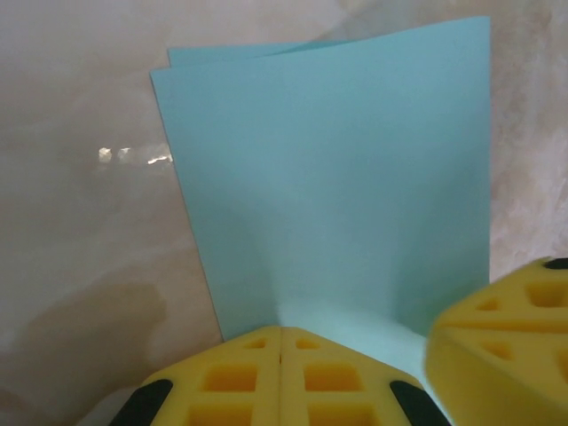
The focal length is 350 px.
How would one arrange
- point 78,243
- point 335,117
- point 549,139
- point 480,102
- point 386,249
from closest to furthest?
point 78,243, point 335,117, point 386,249, point 480,102, point 549,139

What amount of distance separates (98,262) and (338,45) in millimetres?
74

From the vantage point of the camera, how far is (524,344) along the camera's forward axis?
6.2 cm

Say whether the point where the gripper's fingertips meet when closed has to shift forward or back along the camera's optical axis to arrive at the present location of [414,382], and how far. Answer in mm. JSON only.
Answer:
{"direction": "back", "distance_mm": 29}

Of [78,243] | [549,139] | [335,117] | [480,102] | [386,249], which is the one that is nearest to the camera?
[78,243]

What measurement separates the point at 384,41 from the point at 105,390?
0.358 ft

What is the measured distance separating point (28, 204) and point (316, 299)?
2.76 inches

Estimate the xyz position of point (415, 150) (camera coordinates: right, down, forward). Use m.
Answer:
(0.044, -0.021, 0.110)

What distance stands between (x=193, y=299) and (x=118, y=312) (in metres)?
0.016

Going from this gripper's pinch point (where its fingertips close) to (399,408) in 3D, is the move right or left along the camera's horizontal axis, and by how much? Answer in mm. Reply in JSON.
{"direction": "right", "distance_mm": 19}

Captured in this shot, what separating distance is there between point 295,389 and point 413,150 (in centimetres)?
8.1

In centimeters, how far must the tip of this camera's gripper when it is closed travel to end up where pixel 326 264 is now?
2.4

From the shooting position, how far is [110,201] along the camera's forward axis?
2.47 inches

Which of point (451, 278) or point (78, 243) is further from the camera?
point (451, 278)

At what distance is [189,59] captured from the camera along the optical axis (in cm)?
6.6

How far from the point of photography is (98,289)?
0.065 metres

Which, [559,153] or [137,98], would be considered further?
[559,153]

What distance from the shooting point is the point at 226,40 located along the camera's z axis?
2.75 inches

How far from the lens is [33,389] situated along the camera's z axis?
0.061 m

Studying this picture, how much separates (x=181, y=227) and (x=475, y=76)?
0.122m

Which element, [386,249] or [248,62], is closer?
[248,62]

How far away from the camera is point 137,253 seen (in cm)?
6.7

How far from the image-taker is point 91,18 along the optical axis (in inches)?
2.18

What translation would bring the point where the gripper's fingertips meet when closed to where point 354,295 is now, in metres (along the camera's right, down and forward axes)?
(0.022, -0.010, 0.012)

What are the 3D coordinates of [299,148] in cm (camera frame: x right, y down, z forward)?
(0.5, -1.6, 8.4)

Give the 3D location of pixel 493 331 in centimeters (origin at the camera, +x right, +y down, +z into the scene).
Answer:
(4.2, 2.3, 6.8)

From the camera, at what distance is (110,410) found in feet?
0.231
